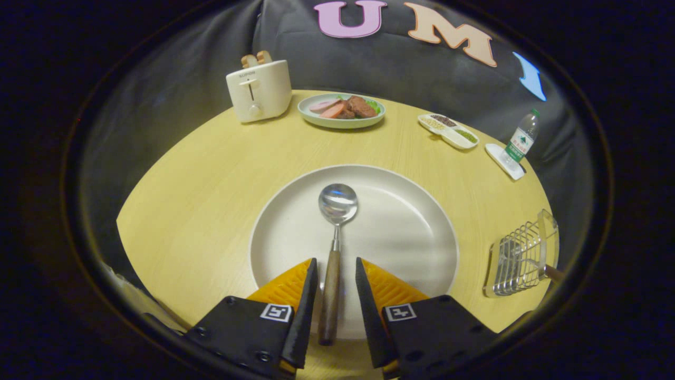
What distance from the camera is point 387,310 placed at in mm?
65

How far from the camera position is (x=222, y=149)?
312mm

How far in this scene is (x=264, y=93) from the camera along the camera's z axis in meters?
0.297

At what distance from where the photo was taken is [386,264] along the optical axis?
0.566 feet

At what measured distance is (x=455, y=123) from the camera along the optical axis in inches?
15.92

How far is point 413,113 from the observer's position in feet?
1.441

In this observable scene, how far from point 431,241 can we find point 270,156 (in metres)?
0.302

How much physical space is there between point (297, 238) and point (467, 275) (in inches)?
9.01

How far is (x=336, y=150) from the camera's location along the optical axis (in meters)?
0.305

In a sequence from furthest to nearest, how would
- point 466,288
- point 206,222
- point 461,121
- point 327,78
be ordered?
point 327,78 > point 461,121 > point 206,222 > point 466,288

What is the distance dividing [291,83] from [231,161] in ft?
1.998

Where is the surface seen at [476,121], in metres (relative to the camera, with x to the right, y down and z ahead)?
(0.524, -0.331, 0.443)

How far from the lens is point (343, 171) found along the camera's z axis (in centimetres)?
22.9

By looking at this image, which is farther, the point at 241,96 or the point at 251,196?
the point at 241,96

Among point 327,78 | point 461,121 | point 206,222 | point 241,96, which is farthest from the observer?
point 327,78

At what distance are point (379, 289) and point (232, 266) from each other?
6.97 inches

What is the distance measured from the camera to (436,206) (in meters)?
0.190

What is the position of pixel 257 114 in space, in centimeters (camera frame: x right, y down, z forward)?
(-20.3, -23.0, 34.0)

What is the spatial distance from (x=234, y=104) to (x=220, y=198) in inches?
11.05

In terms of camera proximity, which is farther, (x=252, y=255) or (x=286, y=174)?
(x=286, y=174)

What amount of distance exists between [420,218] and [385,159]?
143 millimetres

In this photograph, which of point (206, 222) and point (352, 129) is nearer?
point (206, 222)

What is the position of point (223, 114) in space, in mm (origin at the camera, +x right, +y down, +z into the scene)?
(-419, -337, 445)
